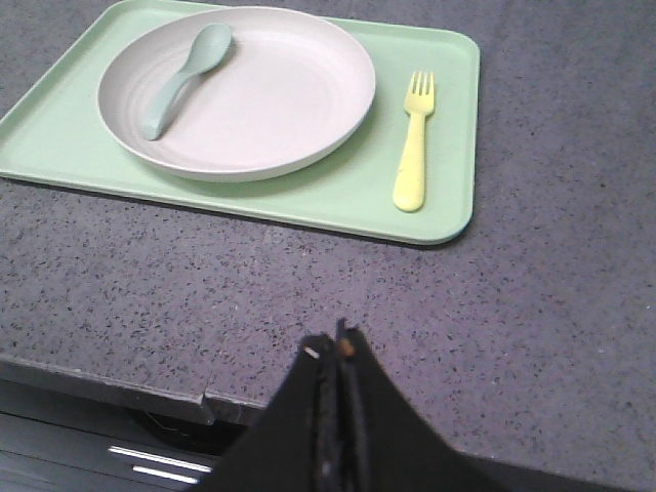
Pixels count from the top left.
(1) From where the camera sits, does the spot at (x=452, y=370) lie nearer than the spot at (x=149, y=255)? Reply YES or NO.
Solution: YES
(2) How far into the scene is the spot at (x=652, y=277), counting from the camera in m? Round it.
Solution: 0.33
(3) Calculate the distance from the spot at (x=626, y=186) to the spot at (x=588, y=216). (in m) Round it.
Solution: 0.05
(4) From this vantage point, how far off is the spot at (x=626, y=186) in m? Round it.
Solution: 0.38
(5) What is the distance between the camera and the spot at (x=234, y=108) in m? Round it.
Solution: 0.43
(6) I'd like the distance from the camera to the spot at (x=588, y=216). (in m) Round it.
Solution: 0.36
